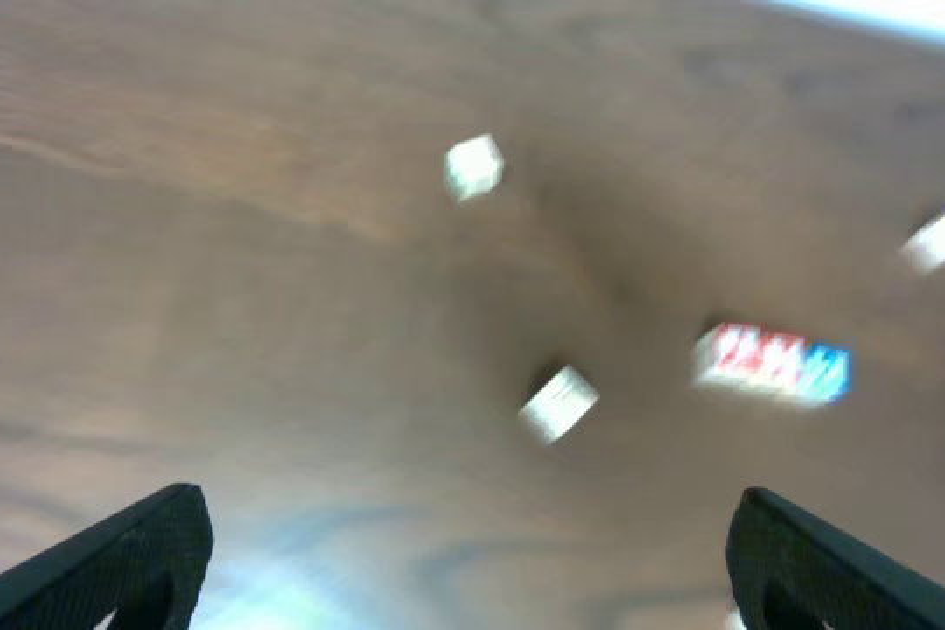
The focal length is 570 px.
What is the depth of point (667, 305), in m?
0.431
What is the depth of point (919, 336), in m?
0.437
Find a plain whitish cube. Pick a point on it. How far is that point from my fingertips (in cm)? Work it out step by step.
Where the fingertips would meet: at (458, 517), depth: about 9.5 cm
Plain whitish cube: at (473, 160), depth: about 42.5 cm
Ahead = object depth - fingertip depth = 42.5 - 9.5 = 33.0 cm
Right of the fingertips: about 0.7 cm
Down from the fingertips: about -15.0 cm
Total distance = sqrt(ahead^2 + right^2 + down^2) = sqrt(33.0^2 + 0.7^2 + (-15.0)^2) = 36.3 cm
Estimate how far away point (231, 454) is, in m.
0.375
